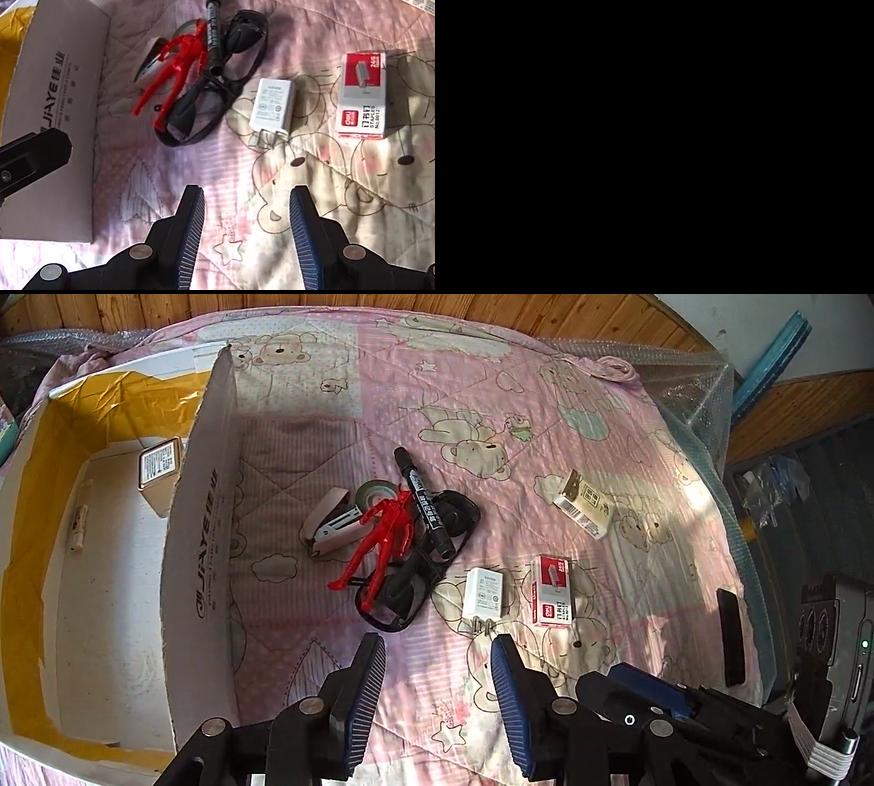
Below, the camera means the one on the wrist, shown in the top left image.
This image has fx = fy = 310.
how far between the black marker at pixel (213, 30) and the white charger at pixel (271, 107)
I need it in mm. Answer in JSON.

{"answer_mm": 93}

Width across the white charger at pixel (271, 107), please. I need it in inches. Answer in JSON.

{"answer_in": 1.2}

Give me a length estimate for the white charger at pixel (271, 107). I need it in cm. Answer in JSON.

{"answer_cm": 4.5}

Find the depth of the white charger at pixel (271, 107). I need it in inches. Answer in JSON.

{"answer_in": 9.7}

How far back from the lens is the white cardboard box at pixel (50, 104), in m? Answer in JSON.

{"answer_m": 0.276}

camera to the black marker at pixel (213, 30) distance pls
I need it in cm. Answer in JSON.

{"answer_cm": 27.7}

